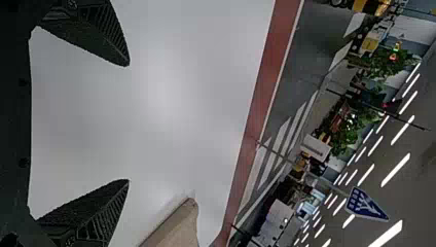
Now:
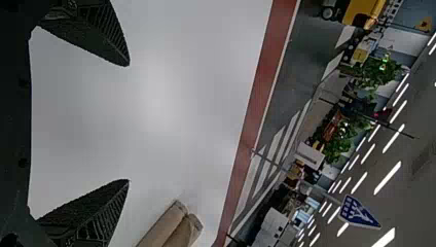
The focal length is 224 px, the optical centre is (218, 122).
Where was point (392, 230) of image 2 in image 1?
[399, 222]
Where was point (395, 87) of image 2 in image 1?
[405, 78]
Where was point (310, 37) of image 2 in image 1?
[317, 25]
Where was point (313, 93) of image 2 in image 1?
[319, 84]
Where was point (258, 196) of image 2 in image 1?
[263, 187]
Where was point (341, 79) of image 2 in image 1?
[349, 70]
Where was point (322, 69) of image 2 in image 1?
[329, 59]
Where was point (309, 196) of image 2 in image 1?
[314, 187]
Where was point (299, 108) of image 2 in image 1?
[305, 100]
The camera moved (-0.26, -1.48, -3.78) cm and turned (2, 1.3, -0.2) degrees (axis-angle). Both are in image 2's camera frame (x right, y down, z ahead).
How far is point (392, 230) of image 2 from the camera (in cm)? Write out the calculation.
Same point in image 1: (399, 222)
Lens distortion: small
Without the rotation = (399, 222) rotated by (-2, -1.3, 0.2) degrees = (393, 230)
Parallax in x = 393 - 392 = 1 px, too small to triangulate
Estimated depth ≈ 399.1 cm
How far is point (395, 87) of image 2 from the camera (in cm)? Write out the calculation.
Same point in image 1: (405, 78)
Lens distortion: small
Without the rotation = (405, 78) rotated by (-2, -1.3, 0.2) degrees = (396, 87)
Parallax in x = 396 - 395 = 1 px, too small to triangulate
Estimated depth ≈ 874.3 cm
